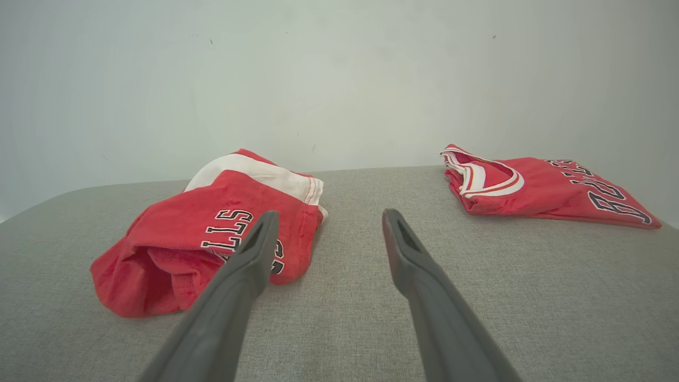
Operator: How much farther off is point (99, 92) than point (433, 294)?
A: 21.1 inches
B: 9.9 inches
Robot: A: 21.1 inches
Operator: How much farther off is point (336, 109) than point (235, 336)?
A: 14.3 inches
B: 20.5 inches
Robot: B: 20.5 inches
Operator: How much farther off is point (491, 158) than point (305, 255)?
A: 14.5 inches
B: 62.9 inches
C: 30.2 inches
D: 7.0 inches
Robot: A: 14.5 inches
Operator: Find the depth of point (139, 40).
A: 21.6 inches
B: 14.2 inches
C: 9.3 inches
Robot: A: 21.6 inches
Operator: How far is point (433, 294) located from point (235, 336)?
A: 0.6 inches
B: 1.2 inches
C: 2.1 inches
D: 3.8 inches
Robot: C: 2.1 inches
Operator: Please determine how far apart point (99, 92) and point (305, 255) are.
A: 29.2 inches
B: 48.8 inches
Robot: A: 29.2 inches
